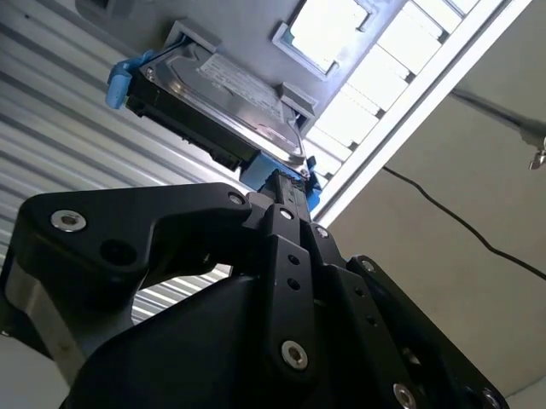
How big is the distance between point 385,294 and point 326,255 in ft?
0.069

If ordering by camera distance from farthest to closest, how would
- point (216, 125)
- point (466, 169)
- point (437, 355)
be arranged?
point (466, 169) > point (216, 125) > point (437, 355)

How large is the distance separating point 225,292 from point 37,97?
32.9 cm

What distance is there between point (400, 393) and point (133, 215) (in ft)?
0.224

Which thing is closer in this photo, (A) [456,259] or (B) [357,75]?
(B) [357,75]

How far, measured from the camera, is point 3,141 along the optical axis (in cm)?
32.7

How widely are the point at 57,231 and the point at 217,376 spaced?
41 millimetres

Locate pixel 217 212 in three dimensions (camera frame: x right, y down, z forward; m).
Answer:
(-0.016, 0.001, 0.097)

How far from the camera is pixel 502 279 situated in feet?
4.873

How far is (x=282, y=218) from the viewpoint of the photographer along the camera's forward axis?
0.112 meters

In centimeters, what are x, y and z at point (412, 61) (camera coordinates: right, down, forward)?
(12.3, -12.9, 29.5)

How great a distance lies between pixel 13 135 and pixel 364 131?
343 millimetres

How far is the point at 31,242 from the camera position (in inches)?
2.46

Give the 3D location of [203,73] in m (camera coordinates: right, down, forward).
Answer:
(-0.040, -0.077, 0.191)

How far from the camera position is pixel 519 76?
898 mm

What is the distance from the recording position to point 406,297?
10.4 cm

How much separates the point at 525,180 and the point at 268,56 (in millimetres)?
1326

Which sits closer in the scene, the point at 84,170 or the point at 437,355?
the point at 437,355

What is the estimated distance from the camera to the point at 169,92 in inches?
6.19

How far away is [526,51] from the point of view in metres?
0.898

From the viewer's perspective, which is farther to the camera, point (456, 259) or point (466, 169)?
point (456, 259)

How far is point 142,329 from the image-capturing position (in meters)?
0.061

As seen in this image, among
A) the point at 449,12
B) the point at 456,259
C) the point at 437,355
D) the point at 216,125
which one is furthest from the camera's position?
the point at 456,259
